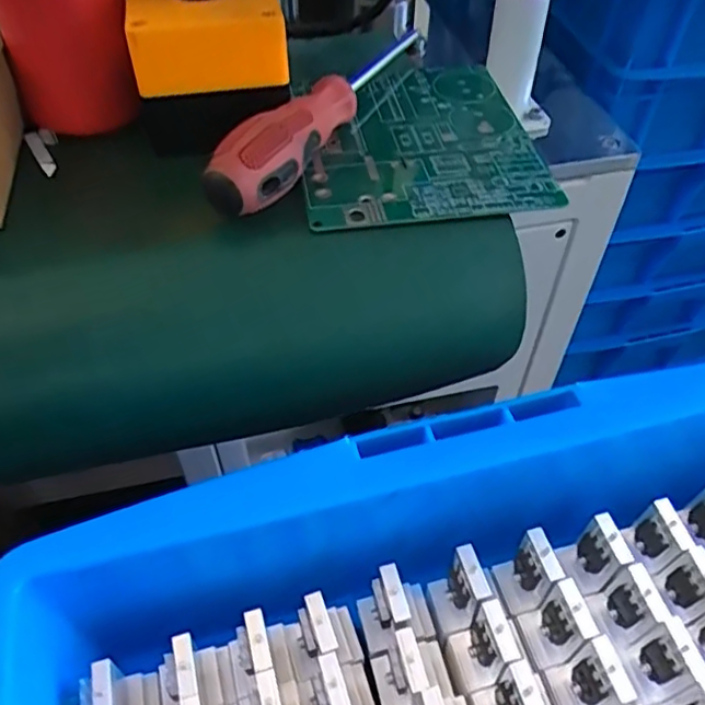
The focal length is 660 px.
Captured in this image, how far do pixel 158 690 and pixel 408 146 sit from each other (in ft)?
0.949

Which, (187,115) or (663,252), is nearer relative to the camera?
(187,115)

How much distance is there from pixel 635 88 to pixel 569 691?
2.037ft

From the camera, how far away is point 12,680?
0.249 metres

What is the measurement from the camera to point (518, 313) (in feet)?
1.042

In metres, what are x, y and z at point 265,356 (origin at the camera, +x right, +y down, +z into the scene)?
(-0.043, 0.002, 0.327)

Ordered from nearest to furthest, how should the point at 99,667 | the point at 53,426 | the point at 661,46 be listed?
the point at 99,667, the point at 53,426, the point at 661,46

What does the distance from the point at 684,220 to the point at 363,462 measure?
744 mm

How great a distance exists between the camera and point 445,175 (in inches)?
12.87

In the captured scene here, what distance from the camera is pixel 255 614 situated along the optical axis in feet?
0.932

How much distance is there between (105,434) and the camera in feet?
1.020

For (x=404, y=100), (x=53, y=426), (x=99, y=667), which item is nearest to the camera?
(x=99, y=667)

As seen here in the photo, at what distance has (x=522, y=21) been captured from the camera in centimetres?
49.1

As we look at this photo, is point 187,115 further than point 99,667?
Yes

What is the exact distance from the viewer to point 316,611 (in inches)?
11.14

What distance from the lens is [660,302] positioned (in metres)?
0.970

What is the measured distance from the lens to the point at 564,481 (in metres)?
0.324

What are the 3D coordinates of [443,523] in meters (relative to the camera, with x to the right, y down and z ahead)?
(0.044, 0.082, 0.318)

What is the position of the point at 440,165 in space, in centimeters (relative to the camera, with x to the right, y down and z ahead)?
(4.4, -9.4, 33.3)

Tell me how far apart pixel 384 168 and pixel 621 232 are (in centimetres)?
59.9

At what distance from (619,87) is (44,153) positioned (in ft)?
1.923

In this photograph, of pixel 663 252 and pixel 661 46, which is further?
pixel 663 252

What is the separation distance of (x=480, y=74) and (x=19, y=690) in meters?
0.384
